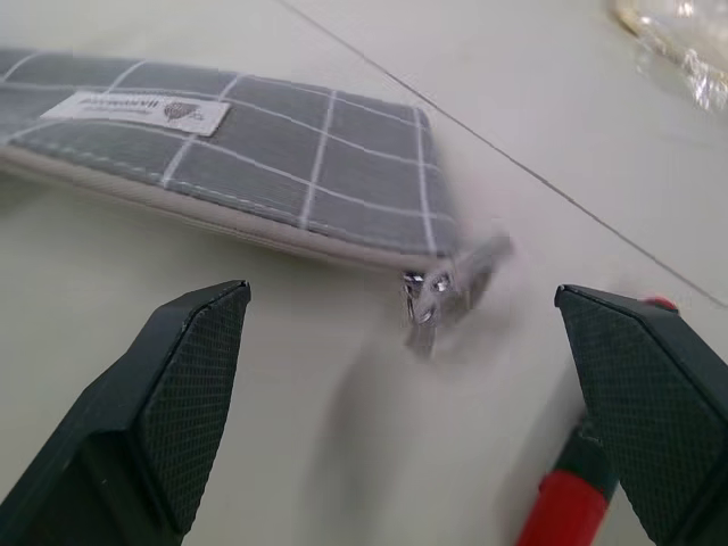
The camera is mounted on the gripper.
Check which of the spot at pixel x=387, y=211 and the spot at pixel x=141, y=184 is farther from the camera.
spot at pixel x=387, y=211

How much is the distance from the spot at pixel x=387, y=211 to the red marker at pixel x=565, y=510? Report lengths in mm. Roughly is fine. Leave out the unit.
106

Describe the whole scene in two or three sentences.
A grey fabric pouch with white lines, a small white label and a zip lies on a pale surface that has a thin dark line running across it. Two dark gripper fingers reach in from the lower corners, and a red and black pen-like object is partly hidden behind the right one. Something pale in shiny clear plastic is partly visible at the top right.

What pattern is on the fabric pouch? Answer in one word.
Checked

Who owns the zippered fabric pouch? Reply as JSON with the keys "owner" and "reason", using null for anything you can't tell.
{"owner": null, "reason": "The photo doesn't show who the pouch belongs to."}

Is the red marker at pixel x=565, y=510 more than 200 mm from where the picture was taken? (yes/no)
No.

